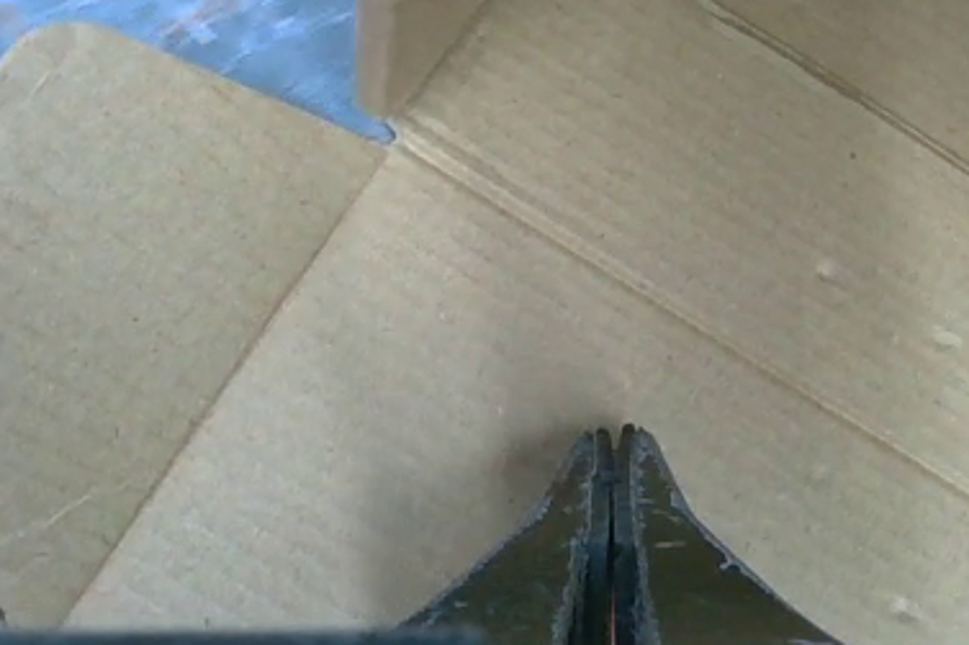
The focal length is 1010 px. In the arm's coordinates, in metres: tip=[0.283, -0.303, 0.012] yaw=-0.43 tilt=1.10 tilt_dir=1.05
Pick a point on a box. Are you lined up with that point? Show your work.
Box: at (906, 106)
Going straight down, the gripper lands at: (611, 465)
Offset right in the picture ≈ 0.049 m
Offset up in the picture ≈ 0.060 m
Picture right, in the arm's axes = (cos(yaw), sin(yaw)) = (cos(-0.43), sin(-0.43)) = (0.909, -0.417)
Picture up, in the arm's axes = (-sin(yaw), cos(yaw)) = (0.417, 0.909)
Move = offset right · picture right + offset up · picture up = 0.049 · (0.909, -0.417) + 0.060 · (0.417, 0.909) = (0.070, 0.034) m
Goal = tip + move = (0.283, -0.303) + (0.070, 0.034) = (0.353, -0.269) m
Length of the move = √(0.070² + 0.034²) = 0.078 m
Lined up (within 0.02 m)? 0.078 ≥ 0.02, so no
